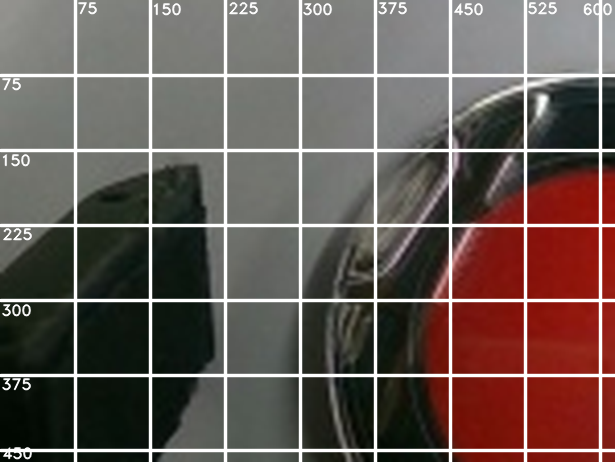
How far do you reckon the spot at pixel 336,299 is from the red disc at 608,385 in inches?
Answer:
~1.3 in
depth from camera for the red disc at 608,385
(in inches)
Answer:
~3.8 in
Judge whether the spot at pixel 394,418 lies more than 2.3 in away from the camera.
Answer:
yep
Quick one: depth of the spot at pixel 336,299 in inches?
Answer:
~4.1 in
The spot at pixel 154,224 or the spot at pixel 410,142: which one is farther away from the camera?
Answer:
the spot at pixel 410,142
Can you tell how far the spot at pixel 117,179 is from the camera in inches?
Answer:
~4.7 in
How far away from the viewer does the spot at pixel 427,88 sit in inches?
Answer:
~4.6 in
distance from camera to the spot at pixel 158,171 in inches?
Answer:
~4.5 in
